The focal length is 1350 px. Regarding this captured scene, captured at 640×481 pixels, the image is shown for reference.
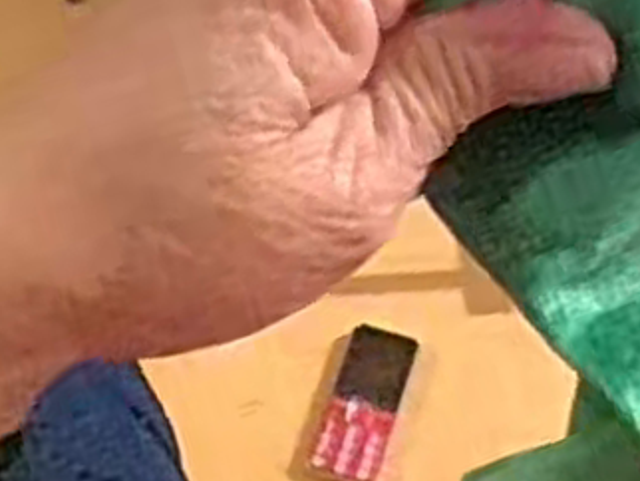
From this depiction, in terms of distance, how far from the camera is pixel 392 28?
0.652 ft

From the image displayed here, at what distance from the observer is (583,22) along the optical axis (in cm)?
19.8

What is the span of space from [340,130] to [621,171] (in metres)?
0.048

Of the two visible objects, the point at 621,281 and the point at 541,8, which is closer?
the point at 541,8

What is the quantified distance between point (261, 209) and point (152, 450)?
1.198 ft

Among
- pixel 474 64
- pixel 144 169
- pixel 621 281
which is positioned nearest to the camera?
pixel 144 169

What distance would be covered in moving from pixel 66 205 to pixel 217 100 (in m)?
0.025

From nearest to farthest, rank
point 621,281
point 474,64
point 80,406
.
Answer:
point 474,64 < point 621,281 < point 80,406

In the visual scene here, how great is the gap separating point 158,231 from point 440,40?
5.3 cm

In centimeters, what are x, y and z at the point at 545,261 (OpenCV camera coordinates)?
(3.6, 0.3, 21.8)

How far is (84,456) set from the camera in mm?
505

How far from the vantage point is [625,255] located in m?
0.223

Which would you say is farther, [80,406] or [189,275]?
[80,406]

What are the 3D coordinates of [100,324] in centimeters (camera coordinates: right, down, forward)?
(-3.1, 1.2, 18.9)

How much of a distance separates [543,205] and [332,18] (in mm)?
51

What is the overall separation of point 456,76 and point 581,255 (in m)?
0.038

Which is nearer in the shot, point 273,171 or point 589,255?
point 273,171

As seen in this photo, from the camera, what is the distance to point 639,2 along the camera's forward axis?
196 mm

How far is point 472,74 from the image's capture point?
203 millimetres

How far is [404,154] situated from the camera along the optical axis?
0.198 m

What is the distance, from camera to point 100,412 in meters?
0.513

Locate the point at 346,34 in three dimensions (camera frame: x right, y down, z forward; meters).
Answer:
(0.004, -0.029, 0.190)

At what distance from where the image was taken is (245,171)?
0.182 meters
